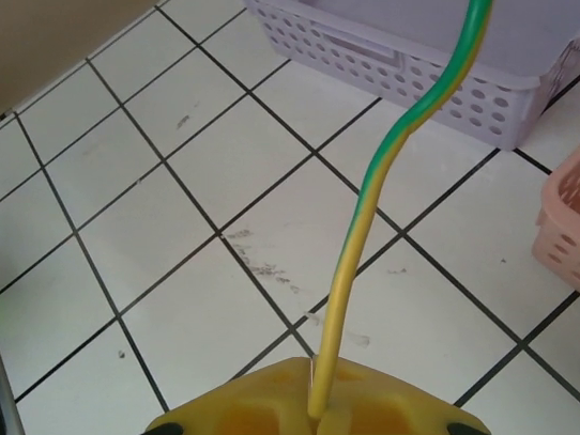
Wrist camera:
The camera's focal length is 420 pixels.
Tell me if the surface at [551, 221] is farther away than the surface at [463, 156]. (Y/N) N.
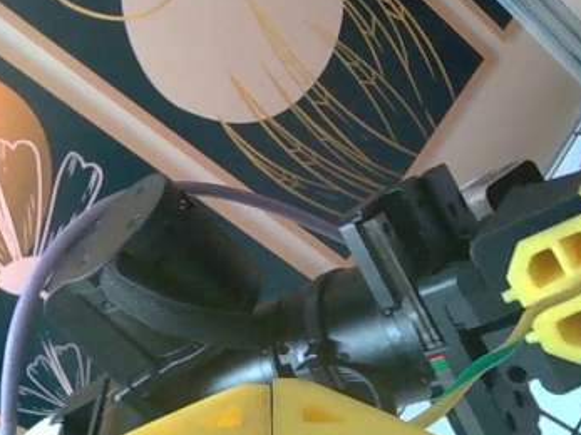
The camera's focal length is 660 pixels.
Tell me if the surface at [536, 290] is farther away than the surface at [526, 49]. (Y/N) N.
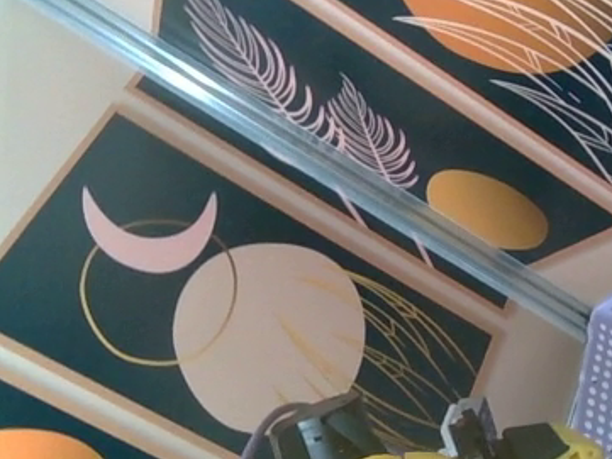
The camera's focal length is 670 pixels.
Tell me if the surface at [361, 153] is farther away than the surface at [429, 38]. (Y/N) Y.
